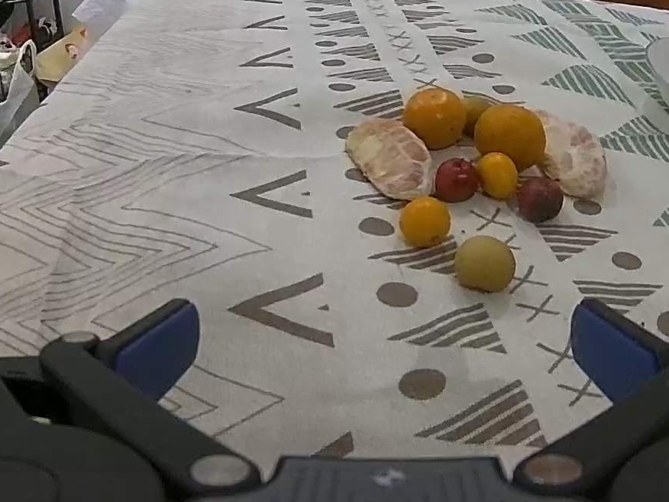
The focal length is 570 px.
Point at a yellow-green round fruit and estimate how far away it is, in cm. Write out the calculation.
Location: (485, 264)
Opposite edges: (455, 258), (514, 268)
Apparent size = sqrt((514 - 455)^2 + (268 - 258)^2) = 60 px
Physical size: about 2.8 cm
Distance from the camera = focal length * physical size / apparent size = 570 * 2.8 / 60 = 26.6 cm
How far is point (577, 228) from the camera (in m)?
0.301
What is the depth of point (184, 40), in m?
0.475
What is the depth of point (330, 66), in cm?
43.3
